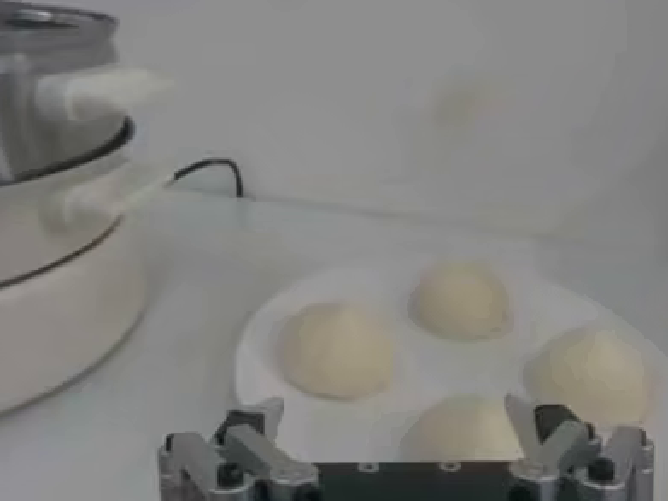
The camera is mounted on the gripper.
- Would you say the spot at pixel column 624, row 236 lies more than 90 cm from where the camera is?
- No.
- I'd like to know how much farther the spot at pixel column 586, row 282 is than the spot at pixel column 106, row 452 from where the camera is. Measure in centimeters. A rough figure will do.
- Around 20 cm.
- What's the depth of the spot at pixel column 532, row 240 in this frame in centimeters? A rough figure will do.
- Around 63 cm.
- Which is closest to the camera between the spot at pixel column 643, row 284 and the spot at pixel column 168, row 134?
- The spot at pixel column 643, row 284.
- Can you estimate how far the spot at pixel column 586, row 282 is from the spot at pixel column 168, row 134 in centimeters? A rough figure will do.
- Around 49 cm.
